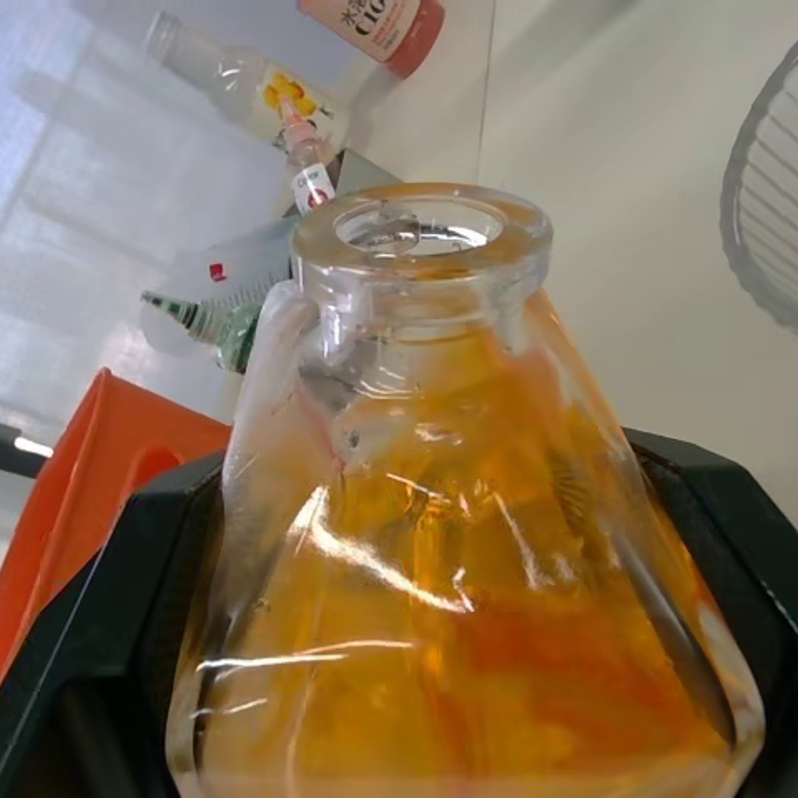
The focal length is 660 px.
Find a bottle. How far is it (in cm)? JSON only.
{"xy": [243, 82], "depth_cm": 52.3}
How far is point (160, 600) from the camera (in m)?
0.063
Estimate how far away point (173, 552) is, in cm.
6.7
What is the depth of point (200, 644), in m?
0.065
